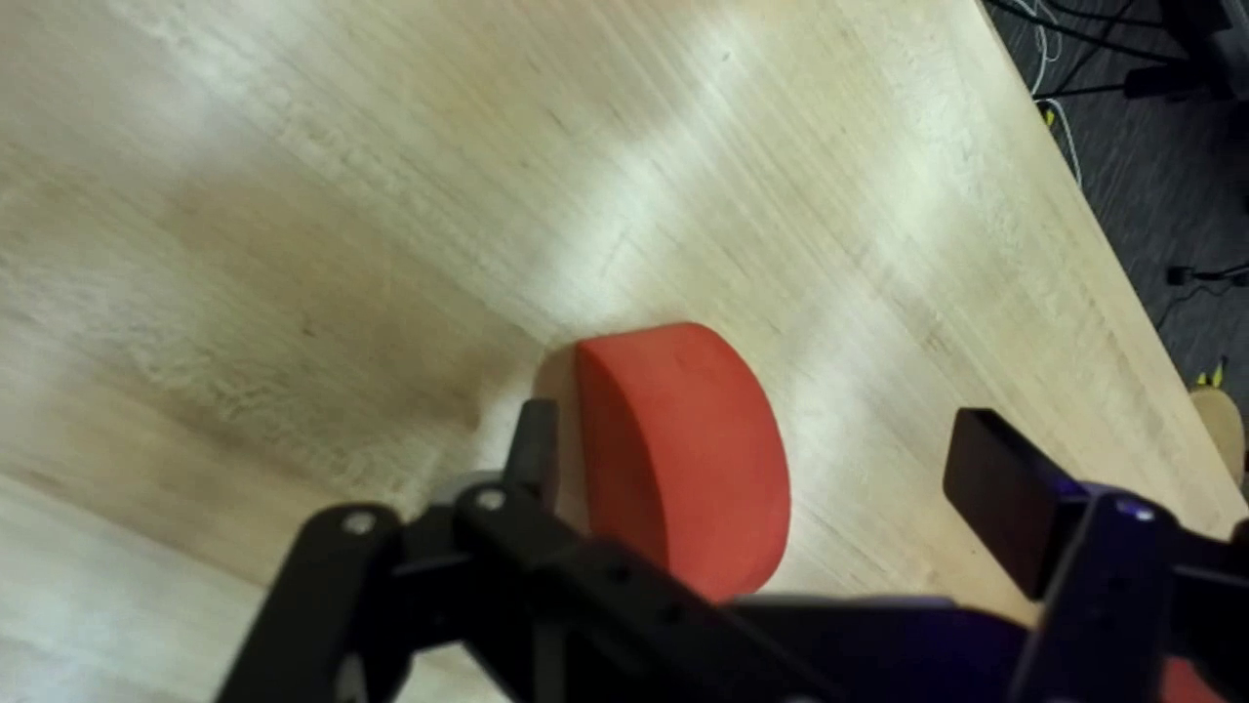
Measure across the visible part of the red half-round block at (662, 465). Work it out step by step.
True size: about 5.2 cm
Edge pixels: (586, 472), (784, 455)
Size in pixels = sqrt((784 - 586)^2 + (472 - 455)^2) = 199 px
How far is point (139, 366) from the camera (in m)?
0.144
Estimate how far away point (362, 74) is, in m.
0.154
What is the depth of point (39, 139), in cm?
13.0
